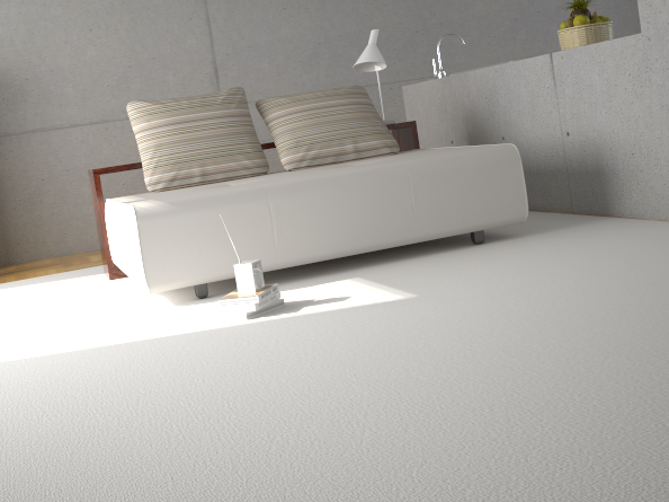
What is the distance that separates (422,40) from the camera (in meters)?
9.49

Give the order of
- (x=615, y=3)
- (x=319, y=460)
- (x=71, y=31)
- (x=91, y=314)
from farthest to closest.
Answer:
1. (x=615, y=3)
2. (x=71, y=31)
3. (x=91, y=314)
4. (x=319, y=460)

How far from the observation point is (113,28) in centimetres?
860

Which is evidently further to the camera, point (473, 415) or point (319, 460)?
point (473, 415)

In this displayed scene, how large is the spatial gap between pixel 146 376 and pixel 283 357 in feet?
1.58

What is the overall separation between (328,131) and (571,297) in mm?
2942

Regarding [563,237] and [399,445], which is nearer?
[399,445]

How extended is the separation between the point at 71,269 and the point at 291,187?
2.96 meters

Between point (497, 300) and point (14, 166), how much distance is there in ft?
18.8

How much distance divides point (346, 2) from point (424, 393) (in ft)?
22.9

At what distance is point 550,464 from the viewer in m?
2.13

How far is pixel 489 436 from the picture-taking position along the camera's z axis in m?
2.36

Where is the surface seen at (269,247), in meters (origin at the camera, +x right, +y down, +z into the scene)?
(-0.33, -0.02, 5.06)

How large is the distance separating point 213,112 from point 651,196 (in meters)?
2.75

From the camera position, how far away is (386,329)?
3.67m

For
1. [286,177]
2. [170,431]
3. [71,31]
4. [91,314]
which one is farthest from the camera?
[71,31]

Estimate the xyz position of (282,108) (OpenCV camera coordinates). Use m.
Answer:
(-0.35, -0.94, 6.54)

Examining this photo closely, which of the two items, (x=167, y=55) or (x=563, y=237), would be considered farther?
(x=167, y=55)

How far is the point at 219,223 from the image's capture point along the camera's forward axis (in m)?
4.97

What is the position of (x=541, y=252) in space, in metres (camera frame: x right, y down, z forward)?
(1.02, 0.00, 4.93)

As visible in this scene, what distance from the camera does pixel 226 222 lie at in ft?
16.3

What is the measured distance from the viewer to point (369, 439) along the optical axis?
2.47m

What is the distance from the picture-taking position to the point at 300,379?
3147 millimetres
